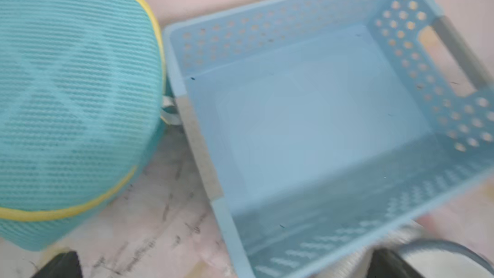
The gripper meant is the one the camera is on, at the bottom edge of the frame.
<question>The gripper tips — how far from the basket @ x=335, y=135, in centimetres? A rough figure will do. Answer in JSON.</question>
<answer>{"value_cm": 28}</answer>
